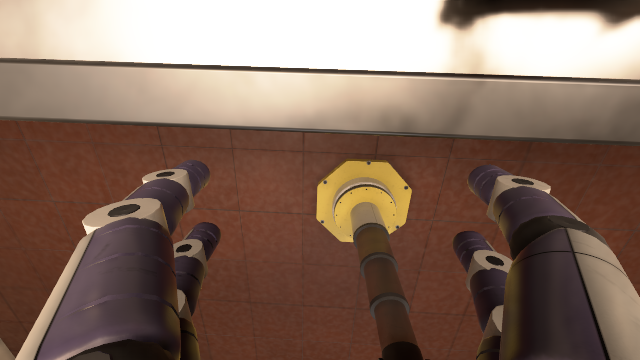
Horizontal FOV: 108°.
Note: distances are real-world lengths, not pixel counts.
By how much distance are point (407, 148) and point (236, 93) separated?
1281 mm

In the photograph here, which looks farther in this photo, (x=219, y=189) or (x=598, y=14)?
(x=219, y=189)

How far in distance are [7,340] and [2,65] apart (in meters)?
3.711

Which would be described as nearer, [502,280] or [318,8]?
[502,280]

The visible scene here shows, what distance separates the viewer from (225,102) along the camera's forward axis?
18.9 cm

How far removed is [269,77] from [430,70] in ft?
0.446

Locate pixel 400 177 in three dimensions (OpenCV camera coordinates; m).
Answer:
(0.465, -0.014, 1.351)

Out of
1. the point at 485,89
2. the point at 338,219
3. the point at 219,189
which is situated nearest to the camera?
the point at 485,89

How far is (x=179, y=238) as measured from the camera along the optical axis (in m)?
1.646

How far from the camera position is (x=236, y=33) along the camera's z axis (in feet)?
0.642

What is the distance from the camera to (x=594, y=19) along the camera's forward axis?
0.597 feet

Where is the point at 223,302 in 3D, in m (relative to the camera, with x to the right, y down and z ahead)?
(-0.774, 0.983, 1.877)

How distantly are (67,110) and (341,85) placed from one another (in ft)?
0.754

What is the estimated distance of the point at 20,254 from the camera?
5.795ft

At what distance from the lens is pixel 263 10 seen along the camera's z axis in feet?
0.619

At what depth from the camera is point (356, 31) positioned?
191 millimetres

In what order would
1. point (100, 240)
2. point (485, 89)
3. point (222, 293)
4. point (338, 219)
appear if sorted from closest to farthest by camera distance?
point (100, 240)
point (485, 89)
point (338, 219)
point (222, 293)

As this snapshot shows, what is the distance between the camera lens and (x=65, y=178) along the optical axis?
149.7 centimetres

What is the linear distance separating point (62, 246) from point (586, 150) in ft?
11.336

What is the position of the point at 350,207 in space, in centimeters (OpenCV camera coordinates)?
(17.1, 15.4, 131.1)

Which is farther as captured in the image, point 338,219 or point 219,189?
point 219,189

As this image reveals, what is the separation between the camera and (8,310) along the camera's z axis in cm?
202.5

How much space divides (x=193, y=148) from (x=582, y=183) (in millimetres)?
2293
